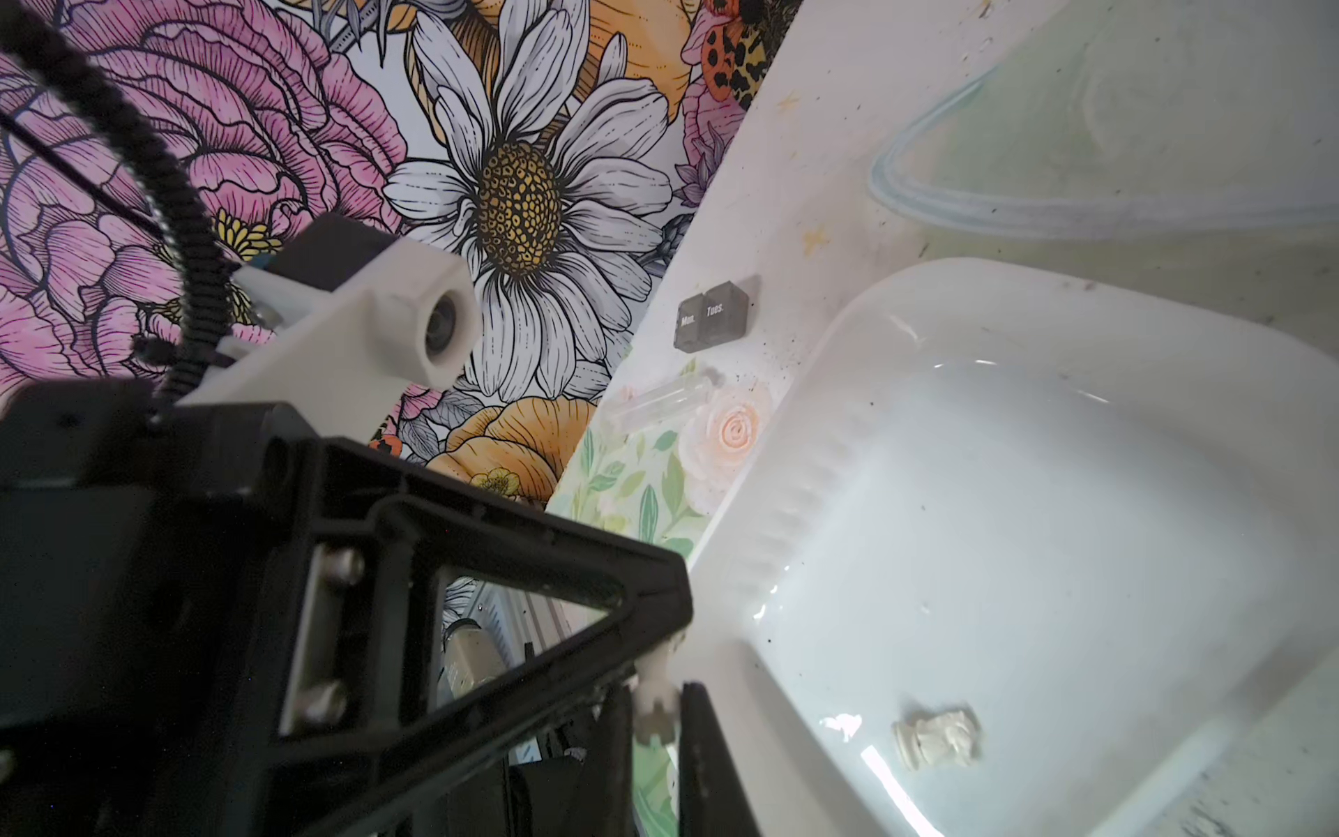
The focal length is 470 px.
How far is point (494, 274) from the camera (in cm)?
44.4
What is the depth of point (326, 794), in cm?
7.1
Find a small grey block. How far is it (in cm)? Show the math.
Position in the image: (690, 309)
Edges: (688, 298), (690, 352)
Span in pixels = √((690 - 688)² + (352 - 298)²) = 54 px
True span ≈ 4.1 cm
Depth = focal length · true span / span in pixels = 470 · 4.1 / 54 = 35.7 cm
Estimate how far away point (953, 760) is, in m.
0.195
